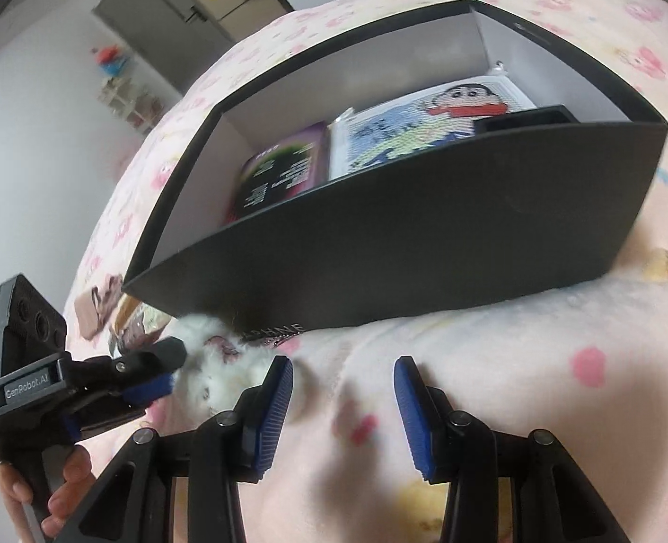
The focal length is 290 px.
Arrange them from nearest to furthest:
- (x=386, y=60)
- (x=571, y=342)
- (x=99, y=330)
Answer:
1. (x=571, y=342)
2. (x=386, y=60)
3. (x=99, y=330)

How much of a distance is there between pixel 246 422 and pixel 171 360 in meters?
0.09

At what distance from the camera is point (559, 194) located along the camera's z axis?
0.08 m

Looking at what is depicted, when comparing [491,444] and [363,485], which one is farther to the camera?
[363,485]

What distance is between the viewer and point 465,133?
6.62 inches

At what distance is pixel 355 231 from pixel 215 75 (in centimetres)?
104.0

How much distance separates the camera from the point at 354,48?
8.83 inches

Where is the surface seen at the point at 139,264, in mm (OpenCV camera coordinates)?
(-135, -7, 172)

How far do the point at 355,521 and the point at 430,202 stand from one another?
12.9cm

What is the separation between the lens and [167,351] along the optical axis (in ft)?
0.45

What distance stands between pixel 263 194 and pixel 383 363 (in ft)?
0.57

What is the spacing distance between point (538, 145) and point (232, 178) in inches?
10.99

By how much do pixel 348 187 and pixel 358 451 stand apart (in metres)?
0.11

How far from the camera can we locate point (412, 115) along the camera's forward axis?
0.20 m

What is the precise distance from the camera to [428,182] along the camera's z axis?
0.09 m

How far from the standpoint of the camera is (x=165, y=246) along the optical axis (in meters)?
0.20

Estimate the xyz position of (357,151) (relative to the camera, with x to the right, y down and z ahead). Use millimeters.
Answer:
(18, -93, 214)

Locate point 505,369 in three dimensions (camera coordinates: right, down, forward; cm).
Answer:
(6.7, 3.8, 9.6)

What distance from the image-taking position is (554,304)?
0.12 meters

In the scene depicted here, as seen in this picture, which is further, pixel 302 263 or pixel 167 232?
pixel 167 232

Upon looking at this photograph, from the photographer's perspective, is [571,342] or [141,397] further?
[141,397]

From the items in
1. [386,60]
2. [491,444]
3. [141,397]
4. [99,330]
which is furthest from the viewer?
[99,330]

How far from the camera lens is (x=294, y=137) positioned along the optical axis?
0.27 metres
